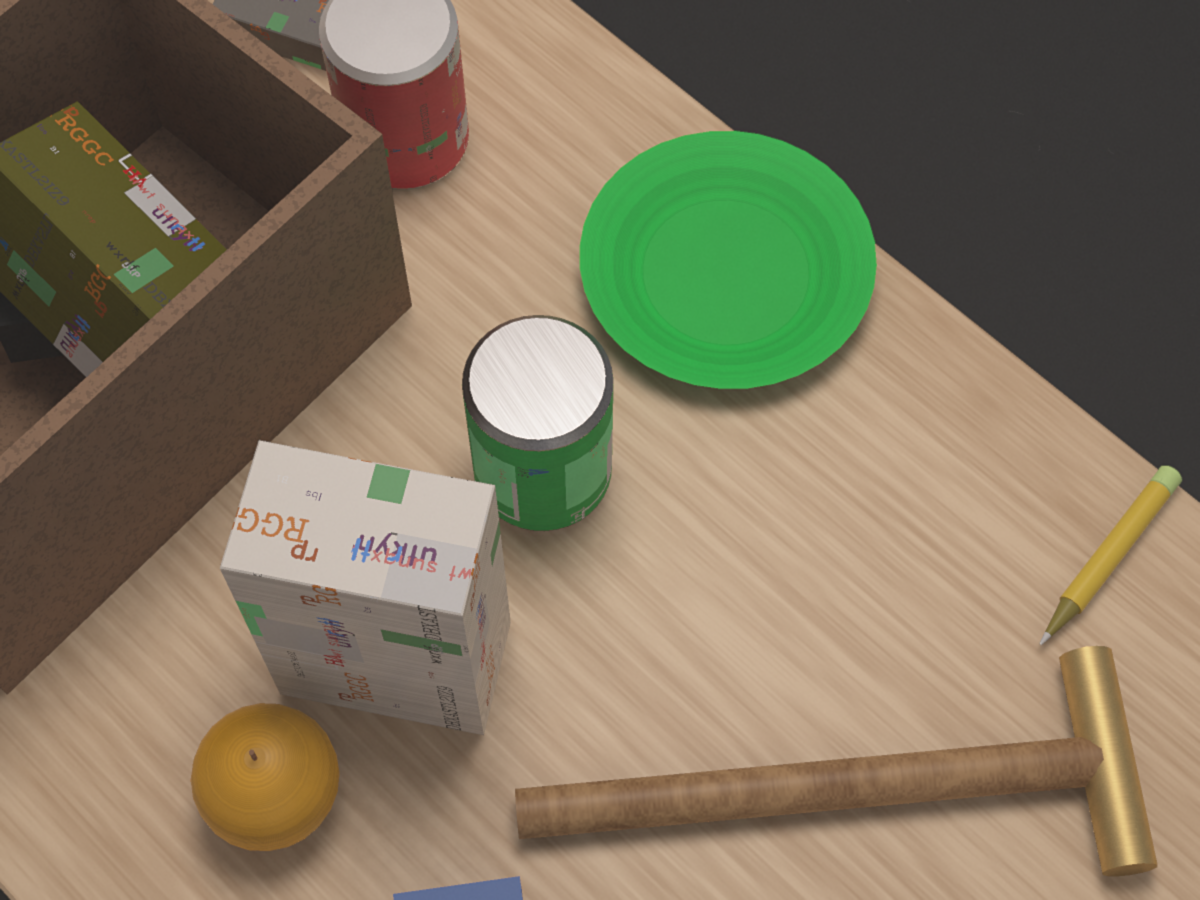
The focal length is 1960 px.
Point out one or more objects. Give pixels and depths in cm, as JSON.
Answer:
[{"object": "marker", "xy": [1113, 548], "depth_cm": 101.9}, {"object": "box", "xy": [372, 585], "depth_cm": 83.3}]

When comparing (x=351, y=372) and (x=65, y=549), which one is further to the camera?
(x=351, y=372)

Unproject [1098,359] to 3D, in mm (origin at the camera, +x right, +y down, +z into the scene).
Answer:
(514, -93, 2020)

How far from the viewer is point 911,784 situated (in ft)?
3.135

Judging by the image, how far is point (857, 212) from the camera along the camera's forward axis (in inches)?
43.10

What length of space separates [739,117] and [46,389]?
1214mm

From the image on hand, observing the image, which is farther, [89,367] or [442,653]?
[89,367]

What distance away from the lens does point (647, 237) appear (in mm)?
1106

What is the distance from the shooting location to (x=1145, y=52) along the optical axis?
7.156 ft

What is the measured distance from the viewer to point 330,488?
0.852 meters

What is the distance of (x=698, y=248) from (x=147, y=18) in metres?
0.323

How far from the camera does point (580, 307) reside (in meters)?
1.093

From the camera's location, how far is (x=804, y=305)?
1088 millimetres

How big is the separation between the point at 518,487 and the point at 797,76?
50.63 inches

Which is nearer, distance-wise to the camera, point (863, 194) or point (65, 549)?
point (65, 549)

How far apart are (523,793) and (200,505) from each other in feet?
0.781

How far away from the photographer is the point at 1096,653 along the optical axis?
0.981 m

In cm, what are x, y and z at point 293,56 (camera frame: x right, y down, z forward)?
(-18.1, -23.3, 115.7)
